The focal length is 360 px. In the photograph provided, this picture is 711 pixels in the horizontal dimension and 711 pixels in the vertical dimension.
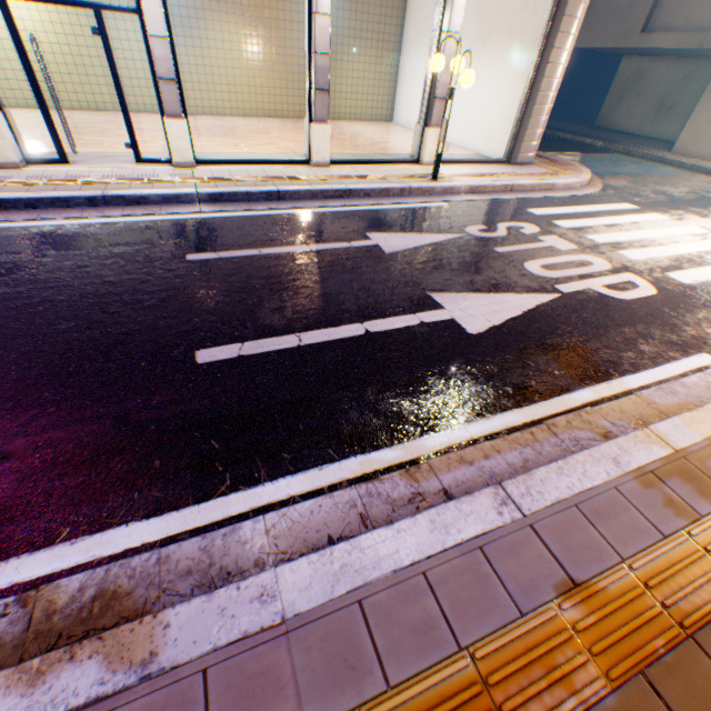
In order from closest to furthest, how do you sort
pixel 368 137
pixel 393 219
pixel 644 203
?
pixel 393 219 → pixel 644 203 → pixel 368 137

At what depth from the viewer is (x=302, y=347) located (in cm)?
340

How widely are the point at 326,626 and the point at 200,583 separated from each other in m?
0.71

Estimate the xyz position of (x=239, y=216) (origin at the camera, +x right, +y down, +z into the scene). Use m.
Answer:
(-1.95, -2.34, 5.96)

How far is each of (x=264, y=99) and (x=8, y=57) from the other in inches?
287

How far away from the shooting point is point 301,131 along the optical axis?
39.1ft

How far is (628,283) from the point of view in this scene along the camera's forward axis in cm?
507

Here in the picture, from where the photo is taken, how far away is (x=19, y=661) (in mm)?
1544

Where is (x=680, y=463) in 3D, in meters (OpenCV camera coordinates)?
(2.20, 0.73, 2.41)

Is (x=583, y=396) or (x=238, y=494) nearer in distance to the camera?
(x=238, y=494)

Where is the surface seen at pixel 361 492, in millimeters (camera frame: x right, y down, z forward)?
(39, 880, 2281)

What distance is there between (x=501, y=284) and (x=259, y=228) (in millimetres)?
3727

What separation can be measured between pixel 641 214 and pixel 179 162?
32.7 ft

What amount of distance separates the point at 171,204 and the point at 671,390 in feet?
23.7

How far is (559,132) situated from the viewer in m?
17.7

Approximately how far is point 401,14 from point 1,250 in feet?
50.4

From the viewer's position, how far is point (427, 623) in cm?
160

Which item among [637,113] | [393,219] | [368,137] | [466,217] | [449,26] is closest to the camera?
[393,219]

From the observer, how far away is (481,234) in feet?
20.2

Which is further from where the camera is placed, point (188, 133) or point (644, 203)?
point (644, 203)

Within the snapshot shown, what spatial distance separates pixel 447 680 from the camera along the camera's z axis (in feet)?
4.78

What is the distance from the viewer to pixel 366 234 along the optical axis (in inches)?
226
